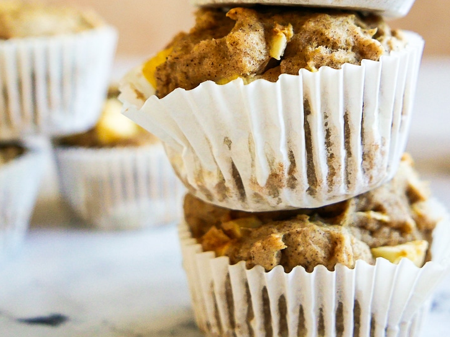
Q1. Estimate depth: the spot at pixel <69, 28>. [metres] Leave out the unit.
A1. 0.349

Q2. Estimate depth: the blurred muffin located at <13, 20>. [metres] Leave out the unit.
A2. 0.338

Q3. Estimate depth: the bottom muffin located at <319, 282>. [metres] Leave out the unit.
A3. 0.238

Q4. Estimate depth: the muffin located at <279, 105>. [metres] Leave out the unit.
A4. 0.232

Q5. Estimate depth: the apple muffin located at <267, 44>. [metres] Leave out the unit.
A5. 0.240

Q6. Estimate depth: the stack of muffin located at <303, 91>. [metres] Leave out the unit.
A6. 0.233

